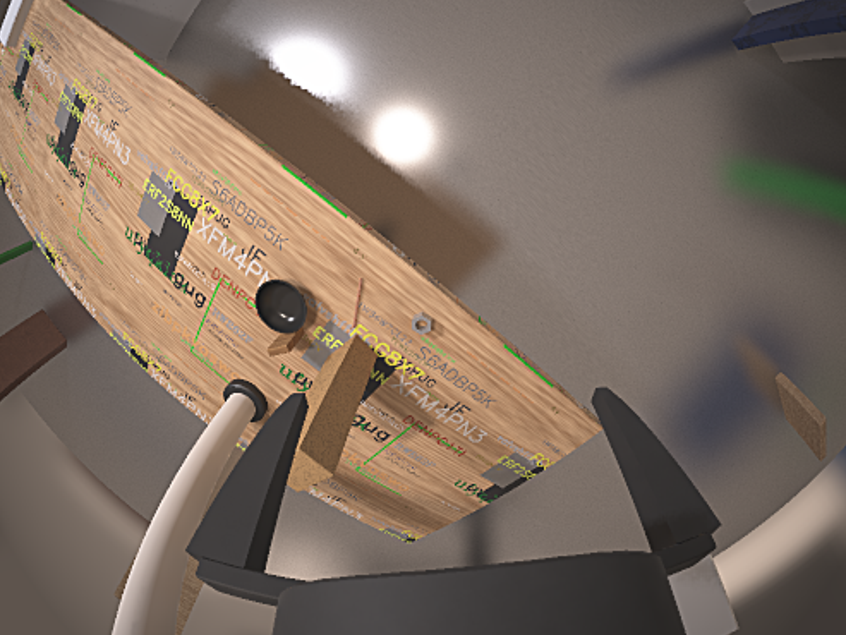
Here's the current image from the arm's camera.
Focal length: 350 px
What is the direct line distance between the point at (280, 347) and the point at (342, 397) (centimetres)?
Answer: about 13.3 centimeters
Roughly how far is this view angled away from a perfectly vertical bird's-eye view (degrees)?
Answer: about 27°
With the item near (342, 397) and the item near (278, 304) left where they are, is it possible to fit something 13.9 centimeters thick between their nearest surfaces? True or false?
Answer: false
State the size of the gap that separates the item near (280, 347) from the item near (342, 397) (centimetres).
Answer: about 5.1 centimeters
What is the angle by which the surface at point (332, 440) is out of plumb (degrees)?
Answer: about 0°
